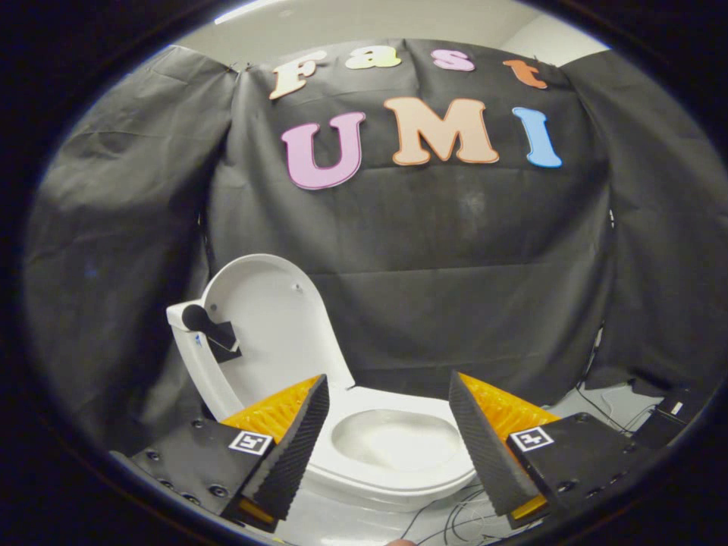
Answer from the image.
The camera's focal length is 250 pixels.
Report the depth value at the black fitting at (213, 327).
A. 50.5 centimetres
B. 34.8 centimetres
B.
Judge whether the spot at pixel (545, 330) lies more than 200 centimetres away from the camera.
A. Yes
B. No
B.
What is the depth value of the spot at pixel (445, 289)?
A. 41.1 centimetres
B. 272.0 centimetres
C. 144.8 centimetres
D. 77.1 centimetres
D.
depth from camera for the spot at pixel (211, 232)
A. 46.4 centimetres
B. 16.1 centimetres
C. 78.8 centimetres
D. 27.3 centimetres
C.
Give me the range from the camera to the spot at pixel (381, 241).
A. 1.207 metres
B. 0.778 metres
B.
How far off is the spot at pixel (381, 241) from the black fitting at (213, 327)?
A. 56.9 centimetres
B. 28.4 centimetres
A.
